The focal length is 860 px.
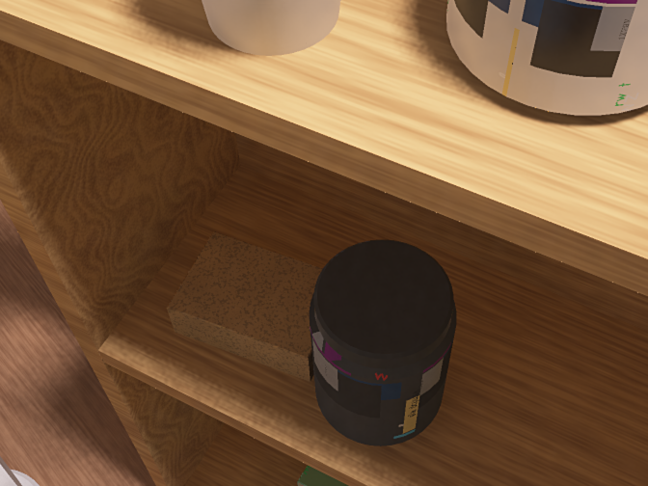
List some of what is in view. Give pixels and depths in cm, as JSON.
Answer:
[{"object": "jar", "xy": [381, 340], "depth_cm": 45.2}]

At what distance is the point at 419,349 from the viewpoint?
0.449m

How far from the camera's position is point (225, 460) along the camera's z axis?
2.819 ft

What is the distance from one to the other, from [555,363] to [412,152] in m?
0.338

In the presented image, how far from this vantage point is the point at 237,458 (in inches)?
33.85

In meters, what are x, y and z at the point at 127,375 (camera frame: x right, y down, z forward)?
(-0.145, 0.098, 0.642)

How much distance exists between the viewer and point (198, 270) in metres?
0.582

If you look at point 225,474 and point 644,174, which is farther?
point 225,474

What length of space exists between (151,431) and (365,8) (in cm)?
49.7

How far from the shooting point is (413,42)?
0.307 metres

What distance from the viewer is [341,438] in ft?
1.789

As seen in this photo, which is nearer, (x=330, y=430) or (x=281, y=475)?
(x=330, y=430)

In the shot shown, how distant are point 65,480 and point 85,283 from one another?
409 millimetres

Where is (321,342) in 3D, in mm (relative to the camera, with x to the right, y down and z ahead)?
(-1, 55, 472)

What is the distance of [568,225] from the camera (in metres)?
0.259

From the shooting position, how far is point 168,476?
0.796 meters

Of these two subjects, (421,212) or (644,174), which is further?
(421,212)

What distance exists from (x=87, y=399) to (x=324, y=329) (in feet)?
1.772
